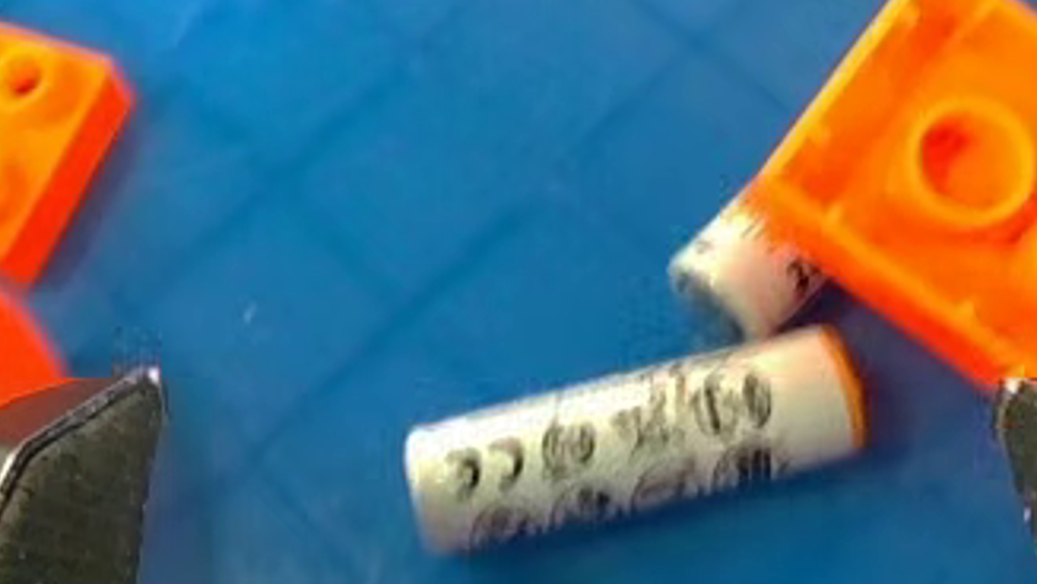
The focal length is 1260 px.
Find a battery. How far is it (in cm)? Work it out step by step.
Location: (708, 423)
Opposite edges: (414, 498), (857, 387)
Size in the image = √((857 − 414)² + (498 − 387)²) = 457 px
Physical size ≈ 4.5 cm
Distance from the camera = focal length × physical size ÷ size in the image = 1260 × 4.5 ÷ 457 = 12.4 cm
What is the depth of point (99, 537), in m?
0.09
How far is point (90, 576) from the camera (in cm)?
8.6
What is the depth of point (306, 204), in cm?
15.5
